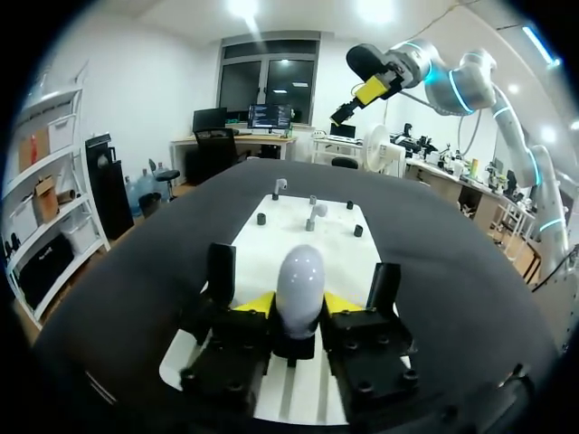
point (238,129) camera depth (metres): 2.20
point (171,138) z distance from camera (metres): 2.00
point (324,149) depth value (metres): 2.21
